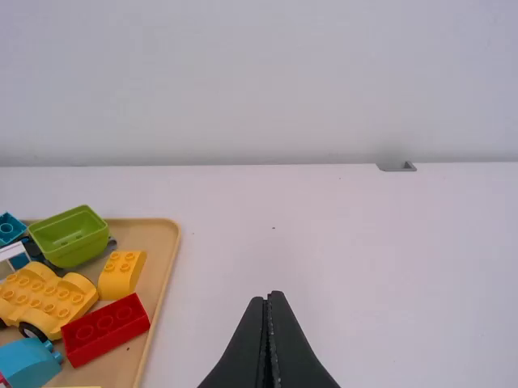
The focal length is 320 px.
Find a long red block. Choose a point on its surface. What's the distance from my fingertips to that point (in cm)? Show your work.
Where the fingertips would meet: pixel (267, 311), depth ≈ 9.5 cm
Long red block: pixel (105, 327), depth ≈ 26.7 cm
Ahead = object depth − fingertip depth = 26.7 − 9.5 = 17.2 cm
Right of the fingertips ≈ -13.7 cm
Down from the fingertips ≈ 7.7 cm
Distance = √(ahead² + right² + down²) = √(17.2² + (-13.7)² + 7.7²) = 23.3 cm
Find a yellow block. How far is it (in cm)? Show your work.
Pixel: (118, 276)
Edges: (102, 268), (137, 281)
Size in the image = √((137 − 102)² + (281 − 268)²) = 37 px
Real size ≈ 3.7 cm
Depth = focal length × real size / size in the image = 320 × 3.7 / 37 = 32.0 cm
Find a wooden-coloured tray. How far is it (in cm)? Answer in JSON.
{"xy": [159, 250], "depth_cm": 37.9}
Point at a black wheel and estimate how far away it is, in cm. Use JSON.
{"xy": [32, 331], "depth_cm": 26.3}
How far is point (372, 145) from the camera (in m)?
0.59
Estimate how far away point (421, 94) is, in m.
0.54
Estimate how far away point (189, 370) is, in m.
0.26
